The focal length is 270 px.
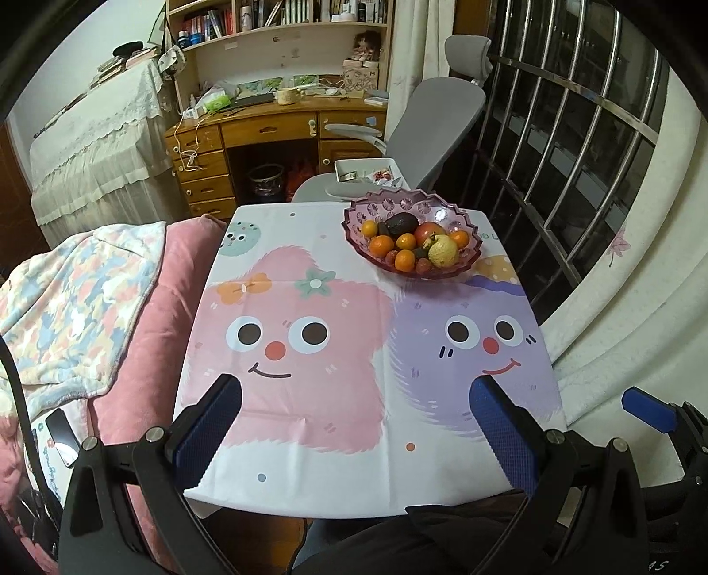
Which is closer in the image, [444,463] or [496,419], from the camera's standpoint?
[496,419]

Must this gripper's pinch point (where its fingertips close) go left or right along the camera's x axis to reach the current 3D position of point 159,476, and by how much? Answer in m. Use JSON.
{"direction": "left", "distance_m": 0.055}

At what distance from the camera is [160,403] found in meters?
0.496

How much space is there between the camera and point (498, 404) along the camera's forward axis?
83mm

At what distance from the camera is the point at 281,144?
1.500 meters

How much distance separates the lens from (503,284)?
51.7 centimetres

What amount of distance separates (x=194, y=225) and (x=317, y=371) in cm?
70.3

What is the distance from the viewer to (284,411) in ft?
1.196

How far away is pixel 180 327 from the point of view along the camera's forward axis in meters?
0.627

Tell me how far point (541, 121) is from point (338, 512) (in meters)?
0.941

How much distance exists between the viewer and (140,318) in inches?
22.84

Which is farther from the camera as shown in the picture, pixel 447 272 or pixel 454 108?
pixel 454 108

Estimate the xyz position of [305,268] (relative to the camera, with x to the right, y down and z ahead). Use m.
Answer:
(-0.091, -0.062, 0.522)

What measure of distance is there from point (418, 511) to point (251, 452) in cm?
25.2

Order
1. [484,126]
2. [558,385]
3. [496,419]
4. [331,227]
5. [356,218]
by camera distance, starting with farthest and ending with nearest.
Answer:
[484,126]
[331,227]
[356,218]
[558,385]
[496,419]

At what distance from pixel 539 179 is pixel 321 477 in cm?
81.9

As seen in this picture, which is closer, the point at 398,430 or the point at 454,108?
the point at 398,430

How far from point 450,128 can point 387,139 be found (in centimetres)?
52.6

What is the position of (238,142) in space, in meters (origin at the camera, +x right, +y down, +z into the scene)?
(-0.577, -0.794, 1.120)

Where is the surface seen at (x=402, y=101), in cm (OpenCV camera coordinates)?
(20.2, -80.1, 87.5)

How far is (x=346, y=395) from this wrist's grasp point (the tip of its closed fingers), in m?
0.273

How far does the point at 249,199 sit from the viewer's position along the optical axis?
5.166 ft

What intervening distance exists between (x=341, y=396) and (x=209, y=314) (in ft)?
0.927

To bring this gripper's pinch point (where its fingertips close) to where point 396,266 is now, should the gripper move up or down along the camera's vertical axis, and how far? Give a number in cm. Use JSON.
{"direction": "up", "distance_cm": 9.1}

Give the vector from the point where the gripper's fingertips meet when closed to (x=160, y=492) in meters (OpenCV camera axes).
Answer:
(-0.051, 0.017, -0.085)

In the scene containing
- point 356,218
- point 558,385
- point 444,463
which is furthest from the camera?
point 356,218

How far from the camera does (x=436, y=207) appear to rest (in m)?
0.576
